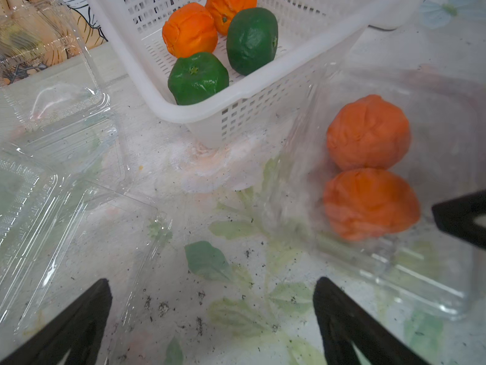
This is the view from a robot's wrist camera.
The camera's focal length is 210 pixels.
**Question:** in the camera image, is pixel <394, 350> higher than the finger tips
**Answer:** Nope.

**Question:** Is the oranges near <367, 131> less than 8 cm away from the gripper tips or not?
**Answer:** Nope.

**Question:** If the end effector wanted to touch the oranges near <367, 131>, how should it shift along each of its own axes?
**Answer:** 13.4 cm to the right, 3.6 cm up, 11.6 cm forward.

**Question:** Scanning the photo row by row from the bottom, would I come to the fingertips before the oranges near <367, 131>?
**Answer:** Yep.

